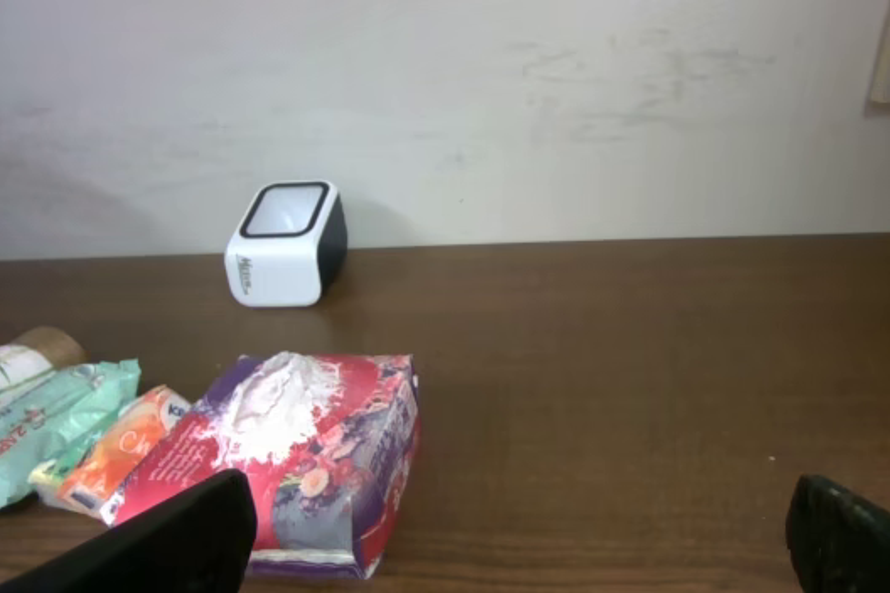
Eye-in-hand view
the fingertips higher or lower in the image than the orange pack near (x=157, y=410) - lower
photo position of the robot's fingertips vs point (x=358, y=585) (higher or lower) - higher
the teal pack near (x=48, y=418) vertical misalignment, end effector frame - 5.3 in down
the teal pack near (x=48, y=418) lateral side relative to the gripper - left
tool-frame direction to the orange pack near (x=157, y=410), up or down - down
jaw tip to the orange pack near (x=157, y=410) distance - 12.0 in
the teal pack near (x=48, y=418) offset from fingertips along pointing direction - 7.9 in
